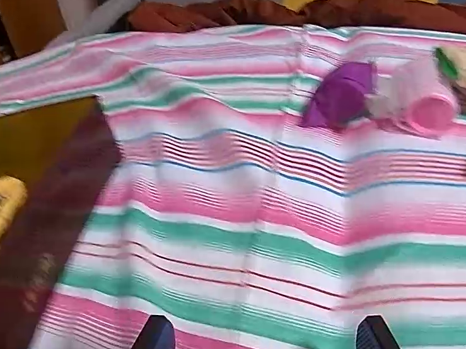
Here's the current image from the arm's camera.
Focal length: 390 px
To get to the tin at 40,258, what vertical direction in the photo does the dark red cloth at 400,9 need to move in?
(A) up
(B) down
B
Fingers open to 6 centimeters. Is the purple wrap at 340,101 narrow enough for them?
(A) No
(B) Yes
B
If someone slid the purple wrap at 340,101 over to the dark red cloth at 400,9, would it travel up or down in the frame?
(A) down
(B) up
B
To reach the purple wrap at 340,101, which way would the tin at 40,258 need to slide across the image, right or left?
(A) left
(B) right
B
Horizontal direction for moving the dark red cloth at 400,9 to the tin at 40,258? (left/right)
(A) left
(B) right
A
